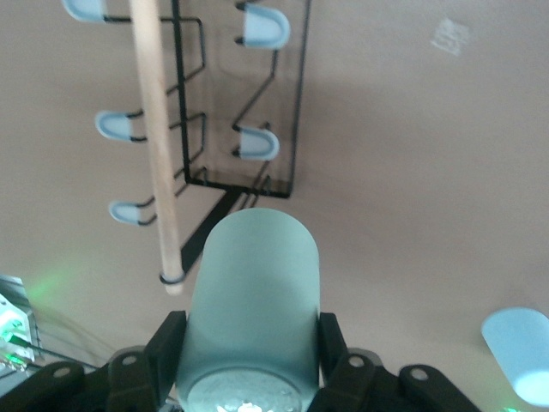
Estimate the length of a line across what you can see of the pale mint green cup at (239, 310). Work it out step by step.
True span ≈ 5.6 cm
Edge pixels: (190, 309), (318, 312)
Span in pixels = √((318 - 190)² + (312 - 309)²) = 128 px
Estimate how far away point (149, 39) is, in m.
0.172
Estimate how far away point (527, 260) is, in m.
0.372
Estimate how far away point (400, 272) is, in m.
0.415
